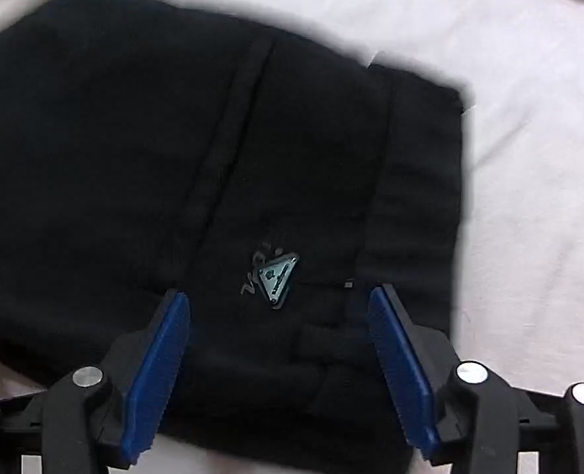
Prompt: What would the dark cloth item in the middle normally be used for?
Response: It is normally worn as clothing.

Prompt: What's the depth to the point at column 231, row 442? Tell me briefly.
Response: It's about 15.1 cm away.

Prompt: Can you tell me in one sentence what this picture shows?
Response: A black garment with a small triangular emblem lies on white fabric, with two blue gripper fingers reaching in from the bottom.

Prompt: Which of the pants at column 162, row 186 or the point at column 101, row 20 is the shorter distance from the camera? Tell me briefly.
Response: the pants at column 162, row 186

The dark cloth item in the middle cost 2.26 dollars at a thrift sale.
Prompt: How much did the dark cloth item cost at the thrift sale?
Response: 2.26 dollars

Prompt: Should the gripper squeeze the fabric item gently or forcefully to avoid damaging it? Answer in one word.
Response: Gently

Prompt: What is the Euclidean distance between the pants at column 162, row 186 and the point at column 101, row 20? Tell me briefly.
Response: roughly 12.8 cm

Prompt: Need depth of the point at column 71, row 6 from the camera. Tell me briefly.
Response: Estimated at 21.4 cm.

